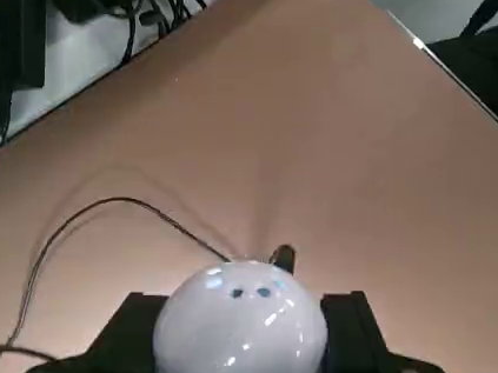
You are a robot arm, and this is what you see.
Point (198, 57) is 0.0 centimetres above the table.
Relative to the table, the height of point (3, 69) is 4.6 centimetres.
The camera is 49.0 centimetres above the table.
